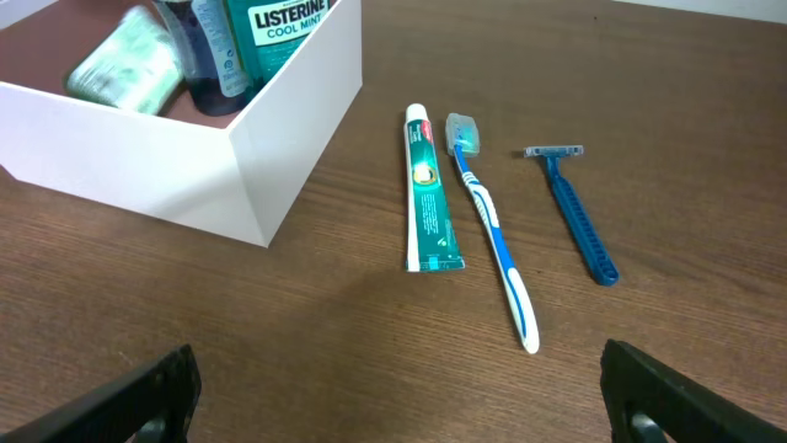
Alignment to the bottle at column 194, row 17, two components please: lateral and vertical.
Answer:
Roughly 132 mm left and 84 mm up.
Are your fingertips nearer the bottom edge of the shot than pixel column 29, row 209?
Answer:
Yes.
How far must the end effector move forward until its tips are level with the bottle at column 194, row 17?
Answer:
Still 223 mm.
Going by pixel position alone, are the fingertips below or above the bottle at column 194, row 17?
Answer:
In the shot, the fingertips are below the bottle at column 194, row 17.
